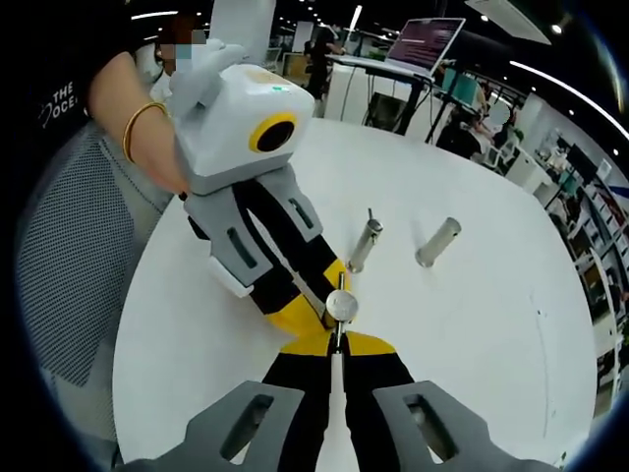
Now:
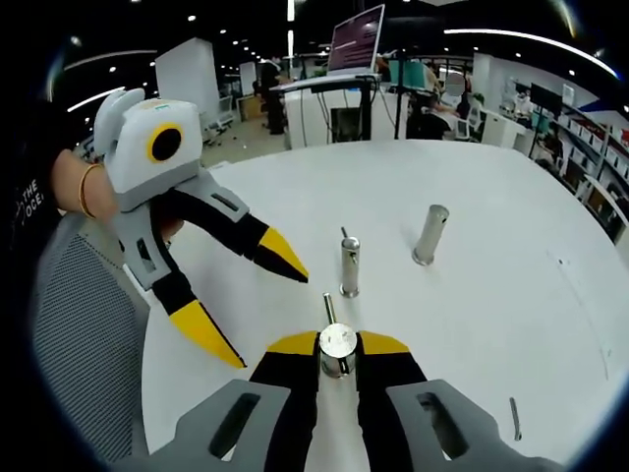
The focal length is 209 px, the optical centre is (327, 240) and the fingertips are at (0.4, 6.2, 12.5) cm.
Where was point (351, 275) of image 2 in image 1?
[361, 253]
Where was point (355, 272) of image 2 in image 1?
[366, 251]
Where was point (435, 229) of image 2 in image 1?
[445, 239]
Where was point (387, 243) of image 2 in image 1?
[398, 235]
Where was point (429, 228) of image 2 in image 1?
[439, 236]
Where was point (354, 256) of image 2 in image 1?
[374, 237]
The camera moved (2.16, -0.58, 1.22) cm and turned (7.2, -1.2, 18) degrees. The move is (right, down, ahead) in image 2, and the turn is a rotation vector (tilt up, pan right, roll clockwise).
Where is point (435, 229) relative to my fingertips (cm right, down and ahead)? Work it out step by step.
In image 1: (445, 239)
Lens distortion: too large to triangulate
Estimated depth ~ 17.3 cm
Right of the camera ~ 9.9 cm
Down from the camera ~ -1.0 cm
From the fingertips = (right, down, depth) - fingertips = (9.9, -1.0, 17.3) - (0.4, 6.2, 12.5) = (9.5, -7.2, 4.8) cm
If I closed now, would that point be between the fingertips? no
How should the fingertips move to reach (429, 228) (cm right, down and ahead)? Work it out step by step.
In image 1: (439, 236)
Lens distortion: too large to triangulate
Estimated depth ~ 17.9 cm
Right of the camera ~ 9.5 cm
Down from the camera ~ -1.1 cm
From the fingertips = (right, down, depth) - fingertips = (9.5, -1.1, 17.9) - (0.4, 6.2, 12.5) = (9.1, -7.3, 5.4) cm
If I closed now, would that point be between the fingertips? no
